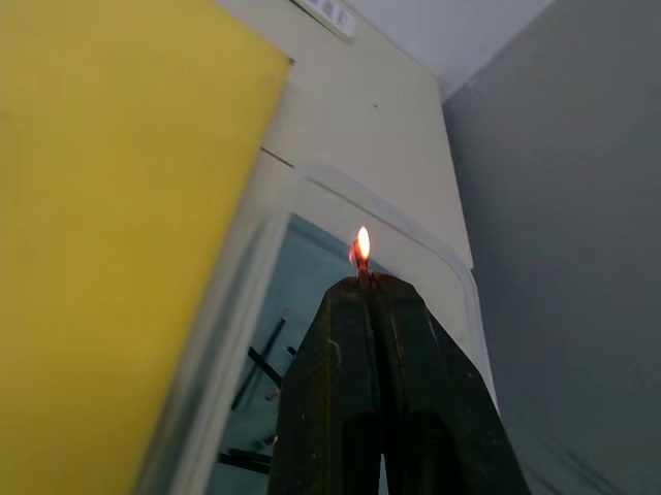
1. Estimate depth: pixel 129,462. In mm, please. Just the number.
147
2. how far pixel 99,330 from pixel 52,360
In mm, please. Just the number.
19
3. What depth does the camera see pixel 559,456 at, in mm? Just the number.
343
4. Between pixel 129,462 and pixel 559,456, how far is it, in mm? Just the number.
349
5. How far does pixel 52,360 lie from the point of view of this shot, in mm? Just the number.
147
